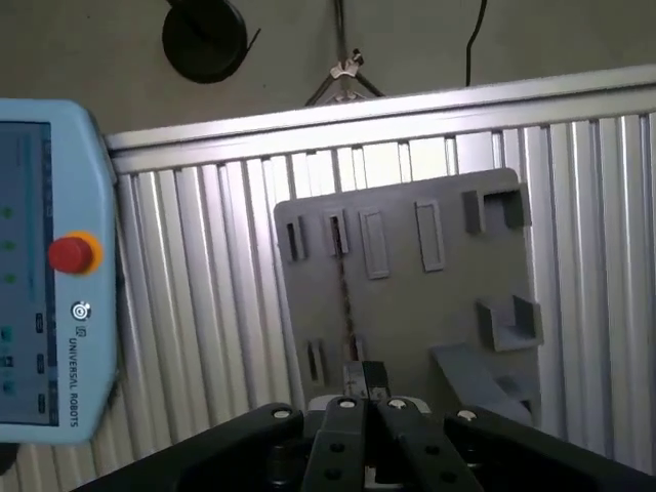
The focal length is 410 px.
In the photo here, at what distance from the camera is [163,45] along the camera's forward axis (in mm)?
1101

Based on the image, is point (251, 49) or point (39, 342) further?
point (251, 49)

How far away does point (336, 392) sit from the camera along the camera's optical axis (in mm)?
346

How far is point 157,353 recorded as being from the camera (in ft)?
1.214

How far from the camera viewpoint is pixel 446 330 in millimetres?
349

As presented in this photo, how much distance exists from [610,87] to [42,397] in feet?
1.803

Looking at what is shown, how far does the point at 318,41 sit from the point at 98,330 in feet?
3.316

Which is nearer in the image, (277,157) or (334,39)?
(277,157)

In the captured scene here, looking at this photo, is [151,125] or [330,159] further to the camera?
[151,125]

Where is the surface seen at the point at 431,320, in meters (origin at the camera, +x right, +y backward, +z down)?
(0.088, -0.349, 0.060)

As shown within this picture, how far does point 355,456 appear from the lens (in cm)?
8.8

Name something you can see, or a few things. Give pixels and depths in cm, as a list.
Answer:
- red stop button (75, 253): 31.4 cm
- light blue teach pendant (41, 309): 34.3 cm

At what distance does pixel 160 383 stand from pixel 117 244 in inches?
5.26

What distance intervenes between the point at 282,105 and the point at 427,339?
0.938m

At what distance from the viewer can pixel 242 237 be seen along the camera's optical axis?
35.7cm

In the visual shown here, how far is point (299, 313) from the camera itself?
35.3 centimetres

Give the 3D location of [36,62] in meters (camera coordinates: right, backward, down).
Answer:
(-0.849, -1.165, -0.547)

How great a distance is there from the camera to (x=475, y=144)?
0.341 meters
